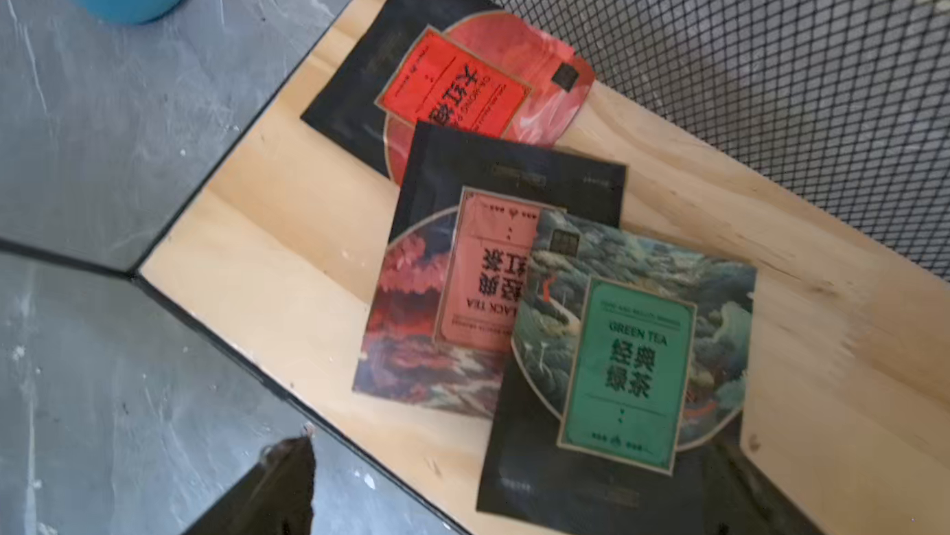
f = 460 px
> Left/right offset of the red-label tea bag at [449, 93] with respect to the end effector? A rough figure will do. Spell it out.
Left: two centimetres.
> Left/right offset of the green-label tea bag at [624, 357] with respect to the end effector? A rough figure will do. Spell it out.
Right: four centimetres.
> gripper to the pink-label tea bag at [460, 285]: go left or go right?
Left.
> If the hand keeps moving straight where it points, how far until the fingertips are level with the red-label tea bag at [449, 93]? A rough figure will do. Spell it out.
Eleven centimetres.
